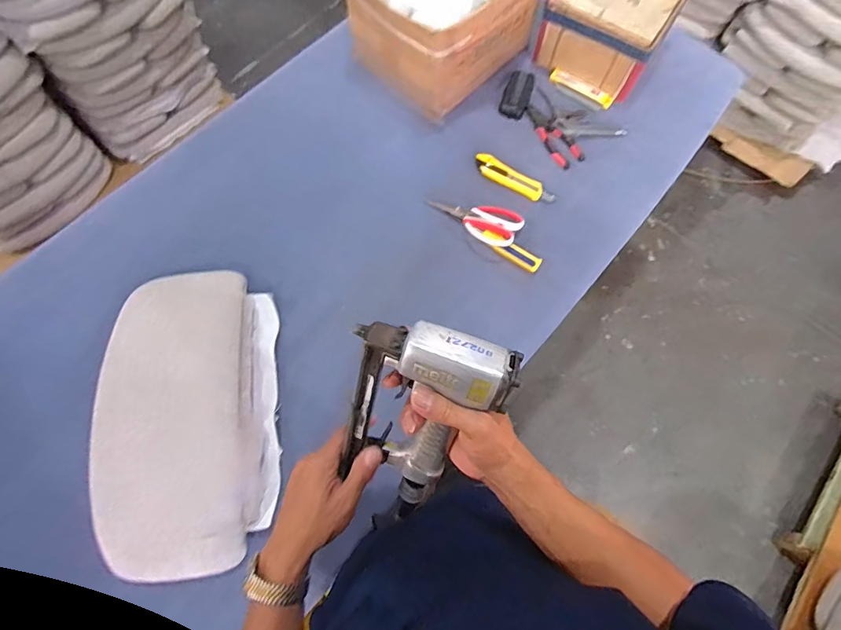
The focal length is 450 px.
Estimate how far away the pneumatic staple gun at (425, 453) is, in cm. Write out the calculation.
Edge pixels: (376, 322), (376, 527)
Real size parallel to the image plane ≈ 19.0 cm
Size in pixels = 527 - 322 = 205 px
Depth = focal length · real size / size in pixels = 450 · 19.0 / 205 = 41.7 cm
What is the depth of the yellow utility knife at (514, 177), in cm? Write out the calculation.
Edge pixels: (474, 156), (553, 201)
Real size parallel to the image plane ≈ 17.0 cm
Size in pixels = √((553 - 474)² + (201 - 156)²) = 91 px
Depth = focal length · real size / size in pixels = 450 · 17.0 / 91 = 84.1 cm
